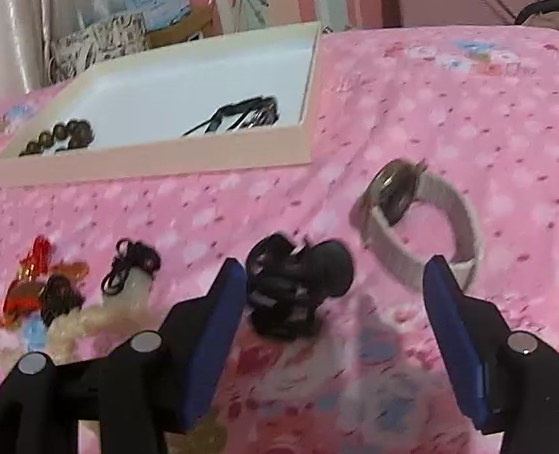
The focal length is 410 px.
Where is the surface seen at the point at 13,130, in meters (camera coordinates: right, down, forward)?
(-0.382, -0.115, 0.476)

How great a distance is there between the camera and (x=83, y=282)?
239mm

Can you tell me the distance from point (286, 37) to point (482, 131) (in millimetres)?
277

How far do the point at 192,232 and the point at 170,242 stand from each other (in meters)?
0.016

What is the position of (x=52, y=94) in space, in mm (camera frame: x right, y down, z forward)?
(-351, -181, 524)

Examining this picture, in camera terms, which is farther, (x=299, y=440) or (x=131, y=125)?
(x=131, y=125)

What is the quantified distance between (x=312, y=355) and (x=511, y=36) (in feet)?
1.430

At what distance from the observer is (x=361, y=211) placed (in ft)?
0.769

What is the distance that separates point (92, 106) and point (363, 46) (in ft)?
1.123

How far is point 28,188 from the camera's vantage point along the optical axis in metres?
0.348

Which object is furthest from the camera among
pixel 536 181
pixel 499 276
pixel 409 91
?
pixel 409 91

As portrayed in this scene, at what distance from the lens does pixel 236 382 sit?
17.0 cm

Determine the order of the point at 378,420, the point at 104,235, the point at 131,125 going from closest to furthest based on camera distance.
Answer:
1. the point at 378,420
2. the point at 104,235
3. the point at 131,125

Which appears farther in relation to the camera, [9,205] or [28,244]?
[9,205]

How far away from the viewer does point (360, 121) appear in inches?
11.75

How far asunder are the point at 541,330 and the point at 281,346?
0.384 ft

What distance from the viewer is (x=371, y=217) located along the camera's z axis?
19.9 centimetres

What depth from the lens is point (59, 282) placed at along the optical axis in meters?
0.227

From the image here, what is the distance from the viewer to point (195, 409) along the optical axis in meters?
0.076

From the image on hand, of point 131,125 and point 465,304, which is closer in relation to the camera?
point 465,304

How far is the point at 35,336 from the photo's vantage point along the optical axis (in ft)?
0.686

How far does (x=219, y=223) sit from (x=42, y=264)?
134 mm

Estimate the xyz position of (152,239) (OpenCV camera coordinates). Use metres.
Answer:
(-0.083, 0.010, 0.259)
